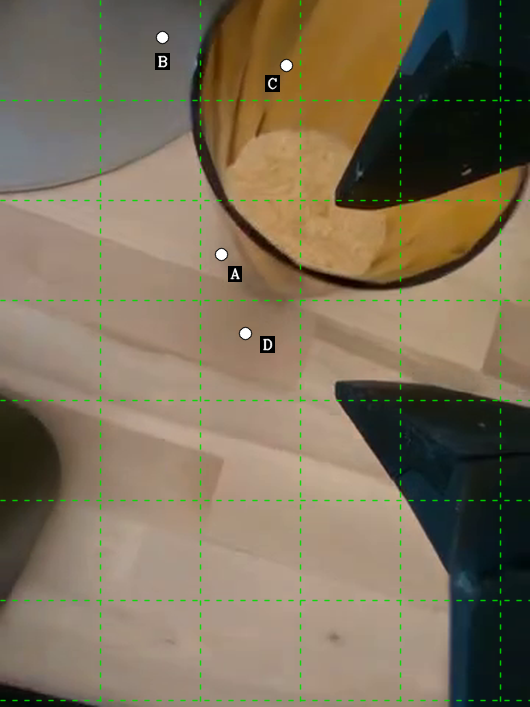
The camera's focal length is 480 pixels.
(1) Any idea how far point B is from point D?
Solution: 18.2 cm
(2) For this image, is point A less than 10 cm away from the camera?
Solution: no
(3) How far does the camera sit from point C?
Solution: 27.8 cm
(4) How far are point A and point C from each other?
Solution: 11.9 cm
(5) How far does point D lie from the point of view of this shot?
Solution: 28.3 cm
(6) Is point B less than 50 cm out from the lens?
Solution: yes
